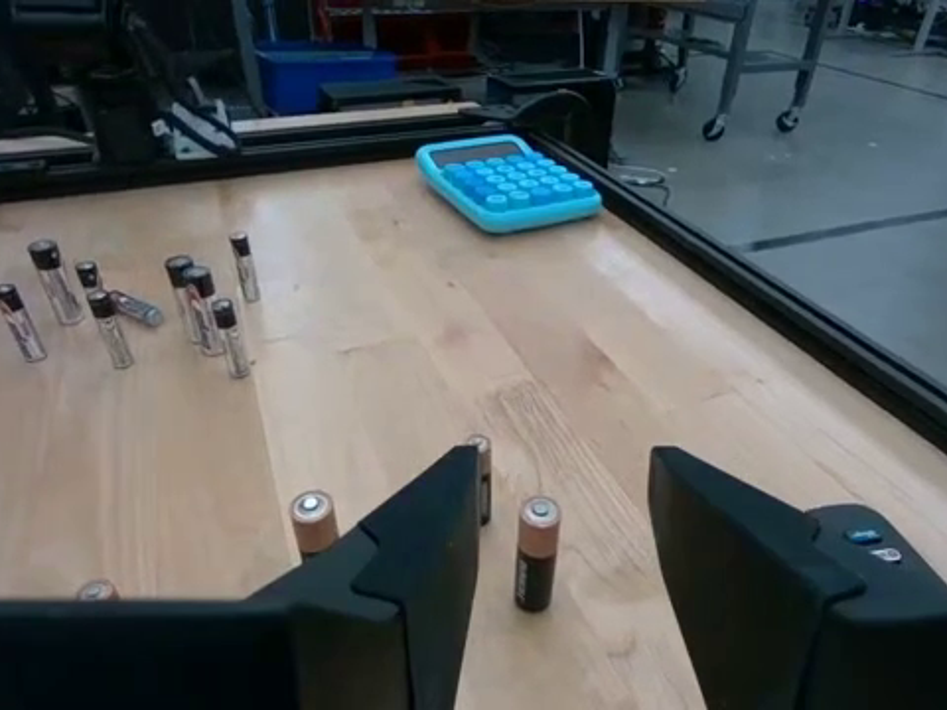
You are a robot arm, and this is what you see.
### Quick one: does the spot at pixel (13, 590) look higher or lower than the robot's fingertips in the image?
lower

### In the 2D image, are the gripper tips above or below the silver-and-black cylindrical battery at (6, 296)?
below

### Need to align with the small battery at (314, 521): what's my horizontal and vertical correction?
0.072 meters left, 0.065 meters down

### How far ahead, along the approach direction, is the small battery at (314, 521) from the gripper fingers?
0.077 meters

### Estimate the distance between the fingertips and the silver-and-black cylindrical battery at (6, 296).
0.345 meters

